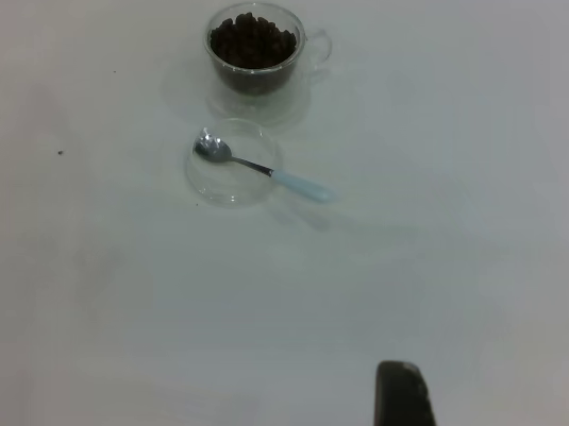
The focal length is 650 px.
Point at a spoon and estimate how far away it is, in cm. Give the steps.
Location: (210, 147)
Edge pixels: (196, 139), (322, 202)
Size in the image = √((322 - 196)² + (202 - 139)²) = 141 px
True size ≈ 12.6 cm
Distance = focal length × true size / size in the image = 650 × 12.6 / 141 = 58.1 cm
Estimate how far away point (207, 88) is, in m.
0.604
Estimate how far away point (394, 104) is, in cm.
60.2
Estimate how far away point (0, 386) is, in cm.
45.5
